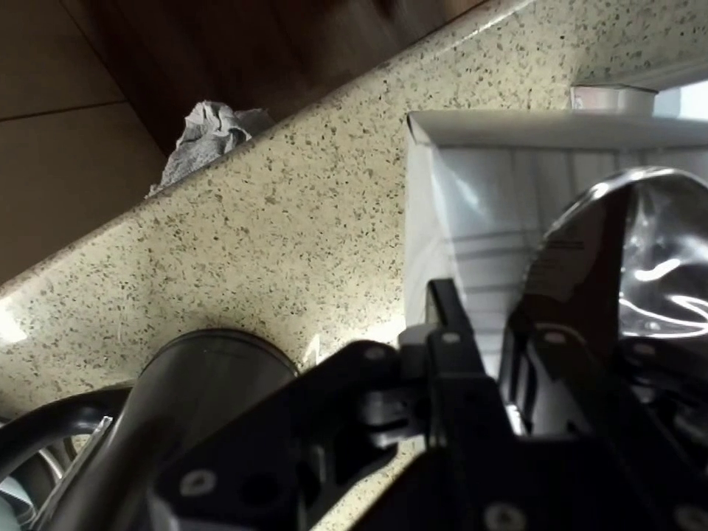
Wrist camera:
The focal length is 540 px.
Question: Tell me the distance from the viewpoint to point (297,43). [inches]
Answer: 46.8 in.

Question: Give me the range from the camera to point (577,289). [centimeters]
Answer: 15.6 cm.

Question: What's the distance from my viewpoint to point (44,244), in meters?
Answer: 0.719 m.

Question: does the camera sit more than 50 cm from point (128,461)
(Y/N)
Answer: N.

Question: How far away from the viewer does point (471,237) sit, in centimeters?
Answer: 15.2 cm.

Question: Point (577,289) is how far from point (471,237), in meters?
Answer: 0.036 m.

